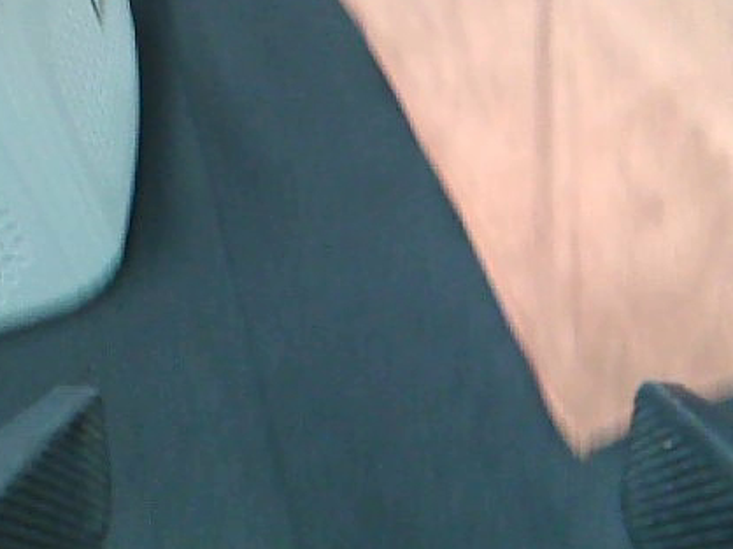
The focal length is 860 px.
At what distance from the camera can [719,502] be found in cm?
9.6

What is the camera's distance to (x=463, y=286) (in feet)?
1.509

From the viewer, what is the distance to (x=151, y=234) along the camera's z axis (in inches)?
19.84

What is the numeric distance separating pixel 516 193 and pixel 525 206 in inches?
0.40

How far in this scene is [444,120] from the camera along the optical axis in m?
0.535

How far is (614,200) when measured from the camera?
1.586 ft

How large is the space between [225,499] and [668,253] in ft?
0.843

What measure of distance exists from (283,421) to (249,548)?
0.061 meters

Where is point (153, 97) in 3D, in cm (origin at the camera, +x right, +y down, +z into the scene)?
(-14.4, -12.0, 57.8)

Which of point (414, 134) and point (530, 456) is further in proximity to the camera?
point (414, 134)

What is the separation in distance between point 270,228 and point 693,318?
0.232m

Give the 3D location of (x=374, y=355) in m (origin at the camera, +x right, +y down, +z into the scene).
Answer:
(0.004, 0.041, 0.439)

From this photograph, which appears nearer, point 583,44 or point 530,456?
point 530,456

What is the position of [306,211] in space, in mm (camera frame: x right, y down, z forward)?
(-35, -37, 504)

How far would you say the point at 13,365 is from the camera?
45.9 centimetres

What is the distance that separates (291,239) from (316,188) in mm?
40

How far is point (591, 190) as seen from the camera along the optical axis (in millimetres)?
490

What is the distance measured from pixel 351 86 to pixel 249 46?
3.47 inches

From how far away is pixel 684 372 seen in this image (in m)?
0.416

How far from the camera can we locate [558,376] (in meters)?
0.422

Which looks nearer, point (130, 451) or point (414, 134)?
point (130, 451)
